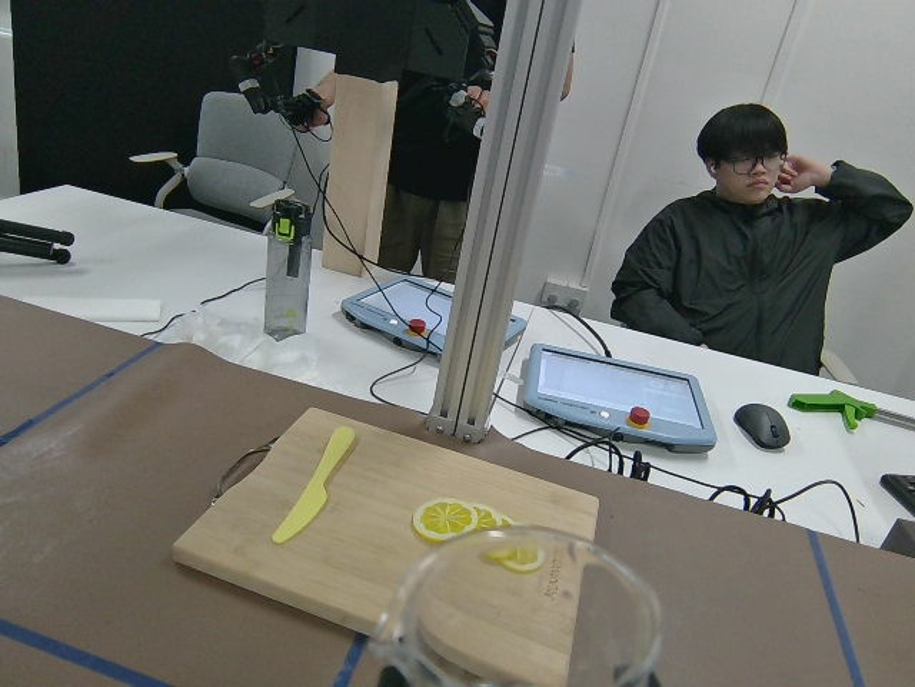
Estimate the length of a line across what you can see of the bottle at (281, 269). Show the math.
True size ≈ 6.7 cm
Endpoints: (266, 269), (309, 270)
Size in the image = √((309 - 266)² + (270 - 269)²) = 43 px
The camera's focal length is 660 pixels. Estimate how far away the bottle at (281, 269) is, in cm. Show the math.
Depth = focal length · true size / size in the image = 660 · 6.7 / 43 = 102.8 cm
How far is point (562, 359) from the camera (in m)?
1.157
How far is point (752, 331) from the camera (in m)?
1.674
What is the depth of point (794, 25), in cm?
215.0
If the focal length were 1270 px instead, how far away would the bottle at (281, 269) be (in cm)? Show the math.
Depth = focal length · true size / size in the image = 1270 · 6.7 / 43 = 197.9 cm
